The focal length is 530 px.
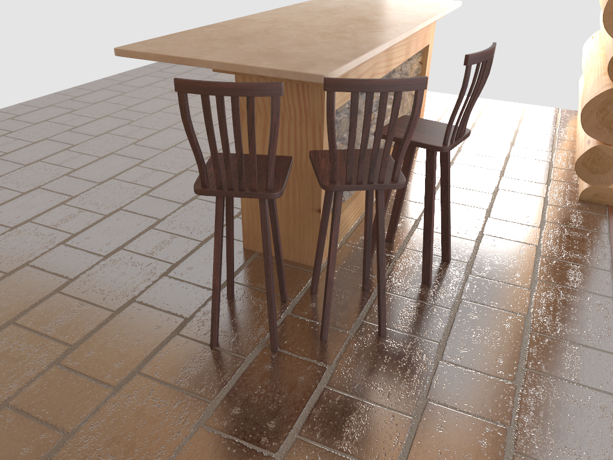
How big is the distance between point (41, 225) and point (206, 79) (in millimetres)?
4089

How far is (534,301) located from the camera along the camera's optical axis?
9.85 ft

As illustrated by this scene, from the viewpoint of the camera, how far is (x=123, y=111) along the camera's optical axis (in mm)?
5922

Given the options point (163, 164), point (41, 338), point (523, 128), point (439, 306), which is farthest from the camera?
point (523, 128)

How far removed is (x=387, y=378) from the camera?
2.47m

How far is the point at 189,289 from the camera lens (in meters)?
3.04

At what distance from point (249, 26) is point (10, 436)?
8.63 feet

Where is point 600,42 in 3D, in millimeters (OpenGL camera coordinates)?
(2955, 1889, -5343)

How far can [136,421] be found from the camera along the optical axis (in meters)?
2.23

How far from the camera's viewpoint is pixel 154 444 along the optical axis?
2.13 m

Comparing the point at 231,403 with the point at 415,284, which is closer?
the point at 231,403

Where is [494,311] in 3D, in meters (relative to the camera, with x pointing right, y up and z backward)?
(1.04, -0.45, -2.92)

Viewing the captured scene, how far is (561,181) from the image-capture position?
176 inches

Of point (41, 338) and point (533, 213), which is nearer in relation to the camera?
point (41, 338)

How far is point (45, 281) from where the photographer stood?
309cm

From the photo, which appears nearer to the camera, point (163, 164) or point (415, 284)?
point (415, 284)

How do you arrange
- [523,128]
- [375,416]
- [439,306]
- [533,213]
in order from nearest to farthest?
1. [375,416]
2. [439,306]
3. [533,213]
4. [523,128]

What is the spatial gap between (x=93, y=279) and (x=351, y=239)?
1633mm

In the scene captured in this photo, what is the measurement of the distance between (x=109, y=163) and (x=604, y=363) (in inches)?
156

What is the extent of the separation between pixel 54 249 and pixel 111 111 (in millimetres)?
2944

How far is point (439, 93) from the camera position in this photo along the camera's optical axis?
6796 mm

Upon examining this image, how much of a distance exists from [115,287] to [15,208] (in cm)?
139

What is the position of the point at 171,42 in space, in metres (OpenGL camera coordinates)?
(-0.73, 1.02, -2.88)
